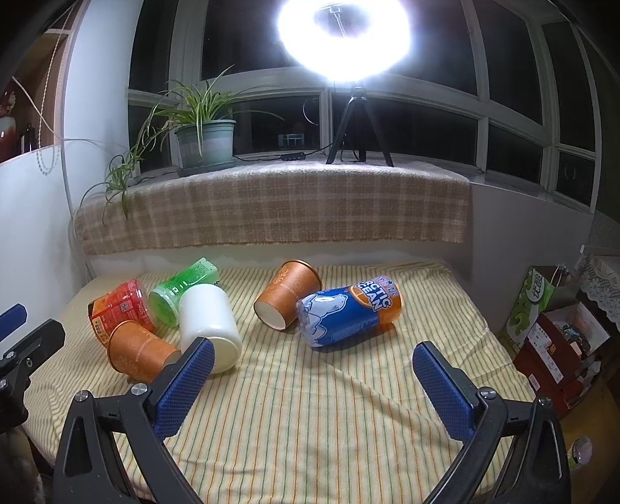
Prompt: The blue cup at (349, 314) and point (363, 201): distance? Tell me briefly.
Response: 21.8 centimetres or so.

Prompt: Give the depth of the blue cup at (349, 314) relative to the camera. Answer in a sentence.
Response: It's 27.0 centimetres away.

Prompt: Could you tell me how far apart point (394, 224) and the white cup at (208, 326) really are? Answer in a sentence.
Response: My estimate is 35.2 centimetres.

